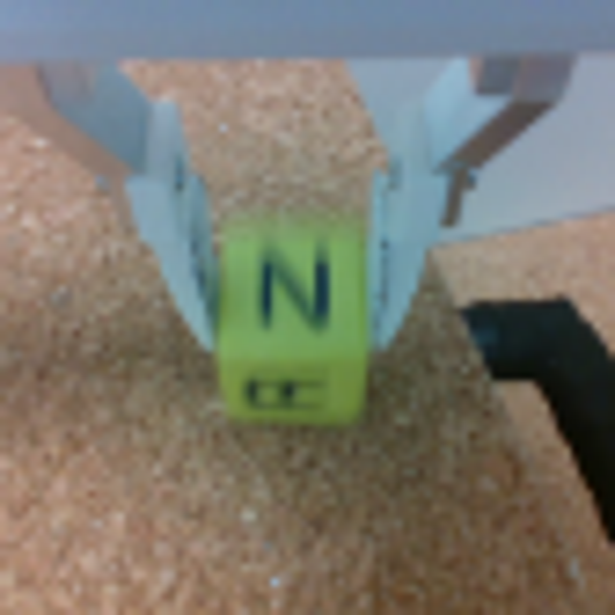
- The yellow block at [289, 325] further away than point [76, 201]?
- No
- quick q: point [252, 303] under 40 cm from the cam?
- Yes
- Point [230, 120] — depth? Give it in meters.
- Roughly 0.269 m from the viewpoint.
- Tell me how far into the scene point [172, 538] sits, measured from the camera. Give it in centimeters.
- Approximately 18.3 cm.
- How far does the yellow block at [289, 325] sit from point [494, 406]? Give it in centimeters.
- About 6.4 cm, straight-line.
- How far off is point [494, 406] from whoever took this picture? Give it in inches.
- Its depth is about 8.1 in.
